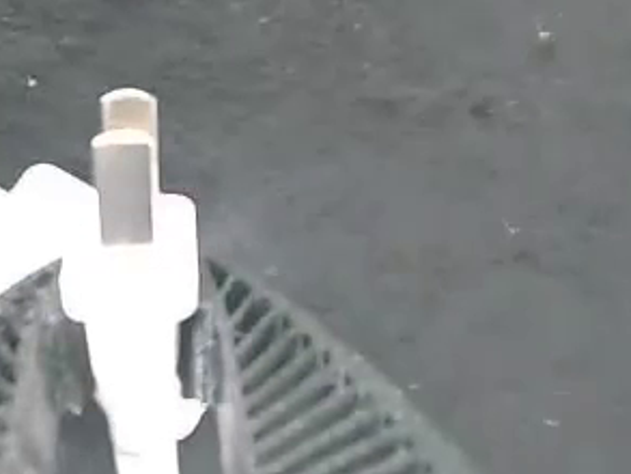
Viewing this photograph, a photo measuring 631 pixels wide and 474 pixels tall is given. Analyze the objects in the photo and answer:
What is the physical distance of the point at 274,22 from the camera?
20.4 cm

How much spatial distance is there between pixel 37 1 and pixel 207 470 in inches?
3.85

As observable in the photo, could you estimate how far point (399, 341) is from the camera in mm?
204

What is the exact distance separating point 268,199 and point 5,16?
0.064 meters

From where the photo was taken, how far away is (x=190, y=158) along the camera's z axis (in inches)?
7.67

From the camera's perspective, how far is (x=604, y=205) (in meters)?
0.222

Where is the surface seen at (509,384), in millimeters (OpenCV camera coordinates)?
(39, 30, 210)

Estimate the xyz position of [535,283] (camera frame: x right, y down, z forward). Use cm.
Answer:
(4.6, 0.9, 21.5)

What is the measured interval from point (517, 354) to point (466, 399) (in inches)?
0.59

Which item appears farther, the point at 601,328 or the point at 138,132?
the point at 601,328

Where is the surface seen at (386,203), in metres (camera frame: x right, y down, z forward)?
(0.015, -0.007, 0.206)

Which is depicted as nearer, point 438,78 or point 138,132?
point 138,132

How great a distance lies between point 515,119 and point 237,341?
12.3 centimetres

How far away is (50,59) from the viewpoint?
18.9cm

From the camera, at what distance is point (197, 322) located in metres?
0.120

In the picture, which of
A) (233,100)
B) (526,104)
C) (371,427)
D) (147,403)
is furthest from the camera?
(526,104)

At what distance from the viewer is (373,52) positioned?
21.0cm

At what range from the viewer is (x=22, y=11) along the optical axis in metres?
0.188

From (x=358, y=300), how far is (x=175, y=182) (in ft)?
0.145

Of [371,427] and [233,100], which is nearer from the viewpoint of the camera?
[371,427]

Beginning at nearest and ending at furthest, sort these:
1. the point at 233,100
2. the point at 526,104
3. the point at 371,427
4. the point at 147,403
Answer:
the point at 371,427
the point at 147,403
the point at 233,100
the point at 526,104

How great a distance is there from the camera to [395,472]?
0.308ft

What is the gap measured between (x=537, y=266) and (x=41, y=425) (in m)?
0.139
